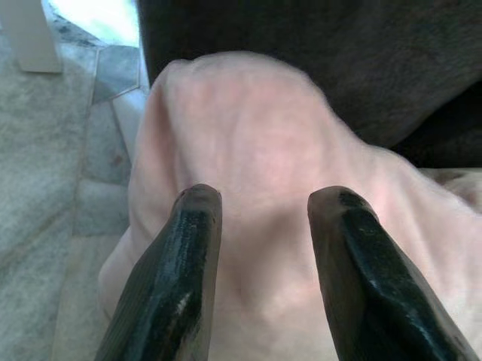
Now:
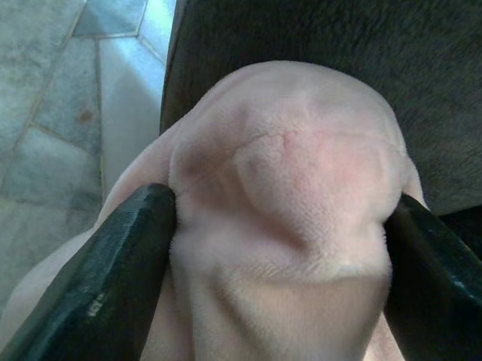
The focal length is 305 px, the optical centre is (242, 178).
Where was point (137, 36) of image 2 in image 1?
[139, 87]
